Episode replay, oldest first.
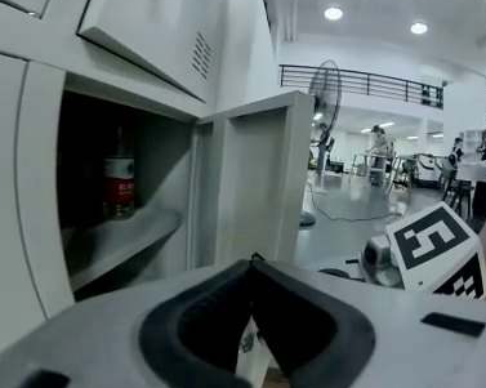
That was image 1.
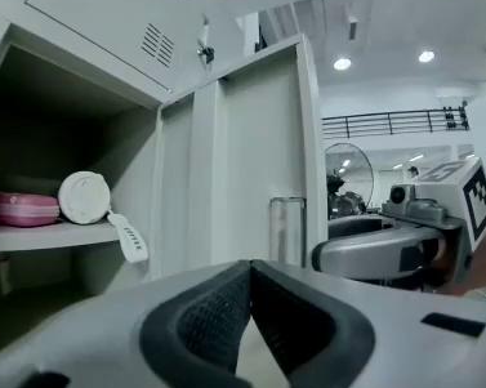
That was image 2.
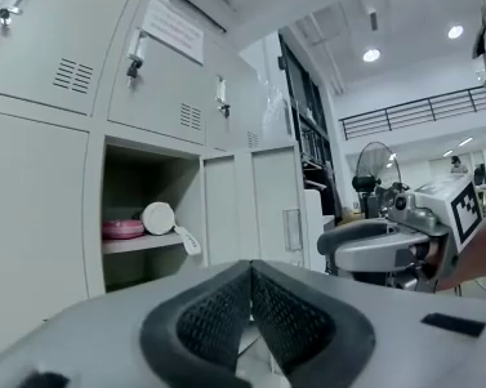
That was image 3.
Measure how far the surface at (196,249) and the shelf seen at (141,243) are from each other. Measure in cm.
13
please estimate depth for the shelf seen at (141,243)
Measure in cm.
41
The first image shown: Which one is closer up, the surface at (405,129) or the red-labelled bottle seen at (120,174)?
red-labelled bottle seen at (120,174)
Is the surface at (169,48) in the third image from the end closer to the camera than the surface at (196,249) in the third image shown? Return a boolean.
true
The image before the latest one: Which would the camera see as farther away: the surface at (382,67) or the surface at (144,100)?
surface at (382,67)
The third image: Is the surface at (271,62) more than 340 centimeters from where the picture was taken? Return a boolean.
false
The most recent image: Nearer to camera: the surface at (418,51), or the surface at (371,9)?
surface at (371,9)
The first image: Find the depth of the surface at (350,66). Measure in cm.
500
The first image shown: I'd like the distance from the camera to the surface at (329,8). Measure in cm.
374
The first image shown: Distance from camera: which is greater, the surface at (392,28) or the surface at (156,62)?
surface at (392,28)
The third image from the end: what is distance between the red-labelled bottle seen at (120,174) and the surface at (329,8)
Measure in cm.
674
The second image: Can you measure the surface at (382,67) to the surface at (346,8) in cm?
280
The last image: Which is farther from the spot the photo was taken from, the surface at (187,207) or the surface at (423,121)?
surface at (423,121)
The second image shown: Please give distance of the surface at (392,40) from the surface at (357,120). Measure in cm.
277
